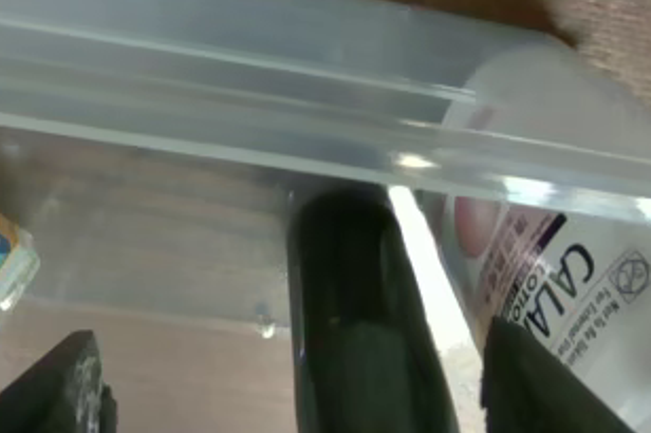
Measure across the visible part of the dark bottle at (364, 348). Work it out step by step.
Physical size: about 3.2 cm
Edge pixels: (294, 357), (432, 340)
Size in the image = sqrt((432 - 294)^2 + (357 - 340)^2) = 139 px
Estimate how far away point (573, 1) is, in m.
0.17
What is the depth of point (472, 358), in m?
0.23
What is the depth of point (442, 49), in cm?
17.9
